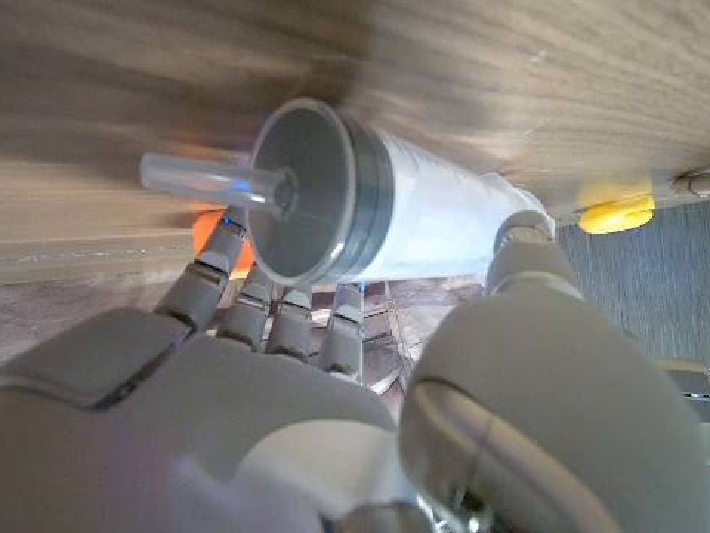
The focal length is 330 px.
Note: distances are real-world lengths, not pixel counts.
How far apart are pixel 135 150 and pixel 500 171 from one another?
0.652ft

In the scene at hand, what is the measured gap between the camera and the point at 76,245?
0.238 meters

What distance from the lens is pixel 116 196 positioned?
142mm

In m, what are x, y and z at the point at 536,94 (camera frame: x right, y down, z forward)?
(0.058, -0.052, 0.117)

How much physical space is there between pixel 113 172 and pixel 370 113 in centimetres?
9.9

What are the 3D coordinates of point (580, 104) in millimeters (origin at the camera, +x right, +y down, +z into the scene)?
(81, -54, 133)

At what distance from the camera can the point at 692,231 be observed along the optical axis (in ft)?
5.493

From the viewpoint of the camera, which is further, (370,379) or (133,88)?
(370,379)

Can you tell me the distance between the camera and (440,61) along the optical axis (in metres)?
0.087

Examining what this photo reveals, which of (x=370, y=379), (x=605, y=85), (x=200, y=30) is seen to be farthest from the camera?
(x=370, y=379)

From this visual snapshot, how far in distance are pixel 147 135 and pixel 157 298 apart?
517 mm

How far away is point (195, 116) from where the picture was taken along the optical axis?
90 millimetres

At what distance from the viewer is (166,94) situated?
7.8cm

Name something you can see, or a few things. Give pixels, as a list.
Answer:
- syringe [408,221]

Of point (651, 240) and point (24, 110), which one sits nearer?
point (24, 110)

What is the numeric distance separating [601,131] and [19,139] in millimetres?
225

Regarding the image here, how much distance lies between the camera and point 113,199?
14.6 centimetres

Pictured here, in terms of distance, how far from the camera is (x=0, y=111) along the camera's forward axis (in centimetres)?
7.1
